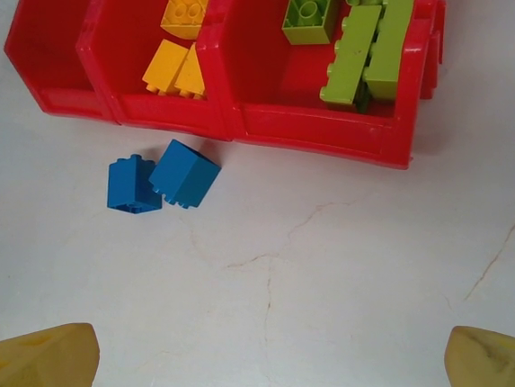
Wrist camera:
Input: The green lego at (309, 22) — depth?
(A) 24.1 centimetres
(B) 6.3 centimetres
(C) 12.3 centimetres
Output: (A)
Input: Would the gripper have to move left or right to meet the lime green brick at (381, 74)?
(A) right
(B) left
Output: (A)
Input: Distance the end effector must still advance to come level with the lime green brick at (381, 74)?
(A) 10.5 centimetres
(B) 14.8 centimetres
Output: (B)
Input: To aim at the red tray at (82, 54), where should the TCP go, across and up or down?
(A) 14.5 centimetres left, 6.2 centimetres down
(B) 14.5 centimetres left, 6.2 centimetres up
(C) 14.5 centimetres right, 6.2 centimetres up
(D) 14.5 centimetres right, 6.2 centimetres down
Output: (B)
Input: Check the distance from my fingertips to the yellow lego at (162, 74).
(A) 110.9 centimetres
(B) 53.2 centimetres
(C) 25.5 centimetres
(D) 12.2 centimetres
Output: (C)
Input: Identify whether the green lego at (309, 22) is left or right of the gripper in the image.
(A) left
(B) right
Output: (B)
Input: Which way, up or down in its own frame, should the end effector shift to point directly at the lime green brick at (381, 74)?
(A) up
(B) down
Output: (A)
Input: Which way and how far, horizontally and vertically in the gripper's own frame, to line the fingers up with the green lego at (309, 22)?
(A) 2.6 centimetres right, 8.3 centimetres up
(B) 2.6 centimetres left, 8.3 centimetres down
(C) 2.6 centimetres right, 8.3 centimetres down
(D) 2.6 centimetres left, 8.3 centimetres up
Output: (A)
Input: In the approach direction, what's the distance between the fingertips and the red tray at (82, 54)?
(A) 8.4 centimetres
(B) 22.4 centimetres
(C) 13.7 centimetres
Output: (B)
